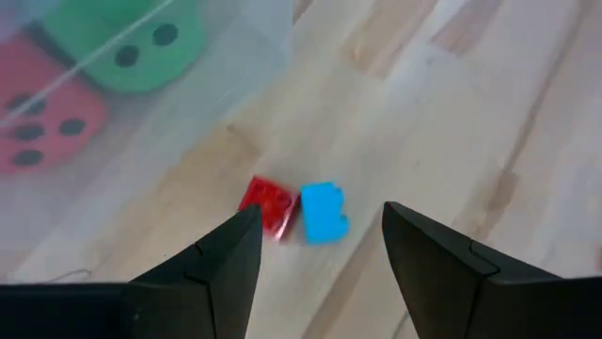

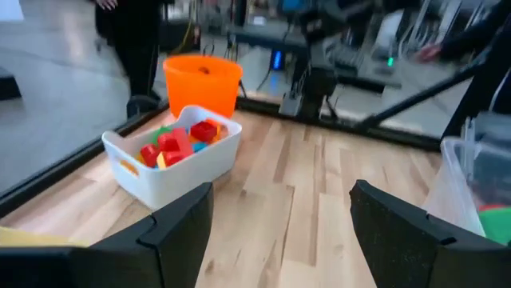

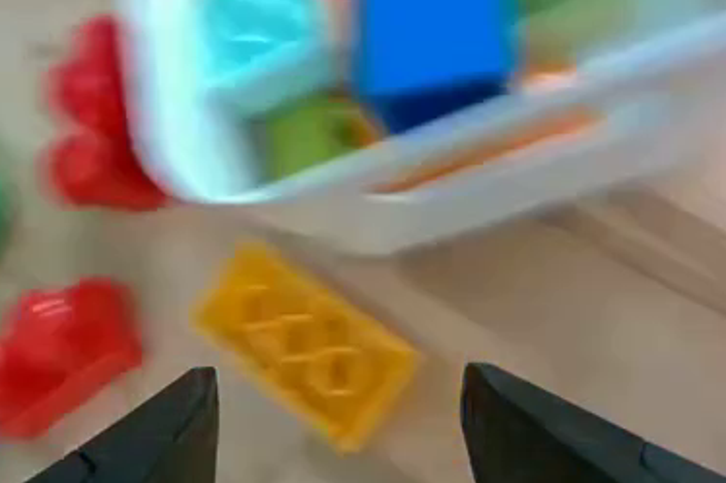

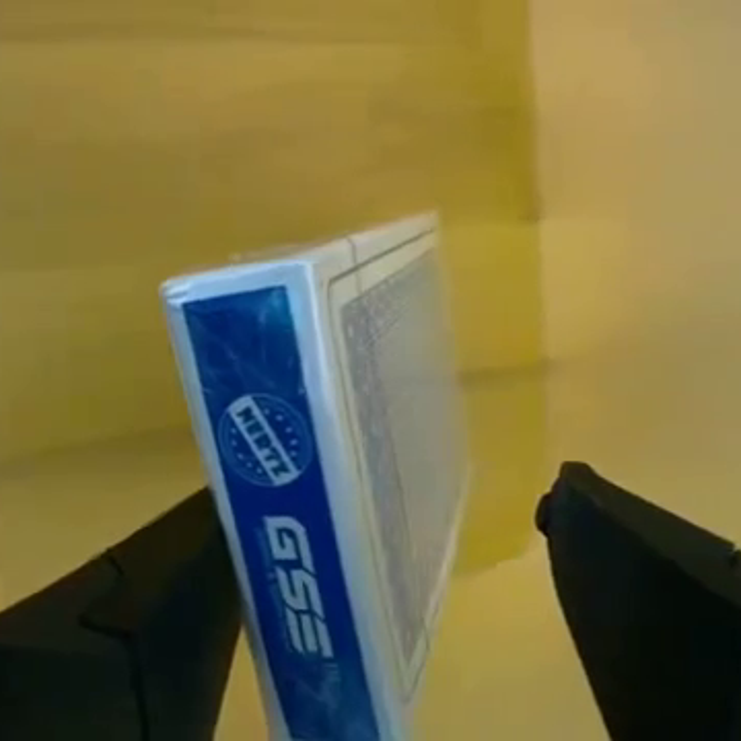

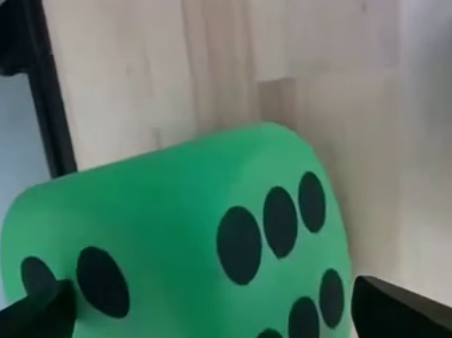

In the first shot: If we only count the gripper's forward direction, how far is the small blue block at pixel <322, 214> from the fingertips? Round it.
0.06 meters

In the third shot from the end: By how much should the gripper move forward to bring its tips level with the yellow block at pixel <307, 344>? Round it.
0.07 meters

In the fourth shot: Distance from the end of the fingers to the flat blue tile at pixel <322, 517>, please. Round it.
0.04 meters

